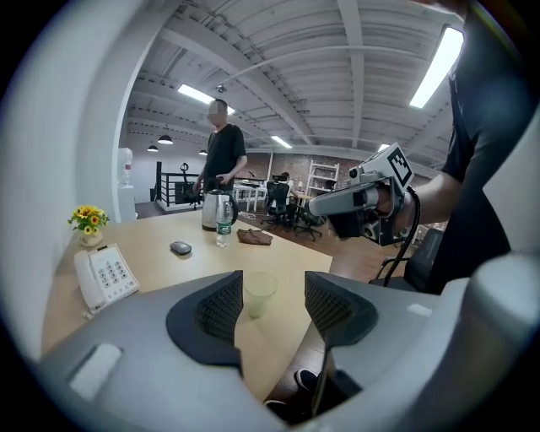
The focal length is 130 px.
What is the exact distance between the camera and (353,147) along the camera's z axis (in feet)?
12.33

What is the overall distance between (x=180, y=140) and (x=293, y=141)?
15.859 feet

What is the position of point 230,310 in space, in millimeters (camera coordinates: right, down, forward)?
(-28, 67, 73)

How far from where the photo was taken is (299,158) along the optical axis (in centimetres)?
488.9

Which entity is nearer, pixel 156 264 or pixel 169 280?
pixel 169 280

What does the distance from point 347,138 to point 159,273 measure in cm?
474.2

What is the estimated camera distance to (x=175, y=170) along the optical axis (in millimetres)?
4588

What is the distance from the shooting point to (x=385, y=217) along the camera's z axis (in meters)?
0.16

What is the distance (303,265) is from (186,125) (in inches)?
212.11

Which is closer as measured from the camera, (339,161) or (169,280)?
(169,280)

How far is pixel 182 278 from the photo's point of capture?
1.055 ft

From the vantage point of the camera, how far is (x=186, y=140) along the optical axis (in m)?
4.60

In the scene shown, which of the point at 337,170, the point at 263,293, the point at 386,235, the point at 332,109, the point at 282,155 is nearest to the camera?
the point at 386,235

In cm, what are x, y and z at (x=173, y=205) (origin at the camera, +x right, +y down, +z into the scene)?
(-256.2, -20.9, 286.8)

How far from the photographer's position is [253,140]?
5.09 metres

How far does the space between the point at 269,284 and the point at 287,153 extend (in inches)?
218.74

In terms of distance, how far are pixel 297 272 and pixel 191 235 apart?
524 millimetres

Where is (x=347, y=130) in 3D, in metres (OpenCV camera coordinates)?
(2.219, -2.425, 2.999)

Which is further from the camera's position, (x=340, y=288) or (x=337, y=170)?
(x=337, y=170)

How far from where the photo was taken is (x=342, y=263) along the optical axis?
1813 millimetres

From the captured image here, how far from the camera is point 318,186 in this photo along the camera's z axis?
15.407ft

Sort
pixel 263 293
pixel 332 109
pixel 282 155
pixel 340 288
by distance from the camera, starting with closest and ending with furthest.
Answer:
pixel 340 288 < pixel 263 293 < pixel 332 109 < pixel 282 155

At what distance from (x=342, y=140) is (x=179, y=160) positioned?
649.9cm
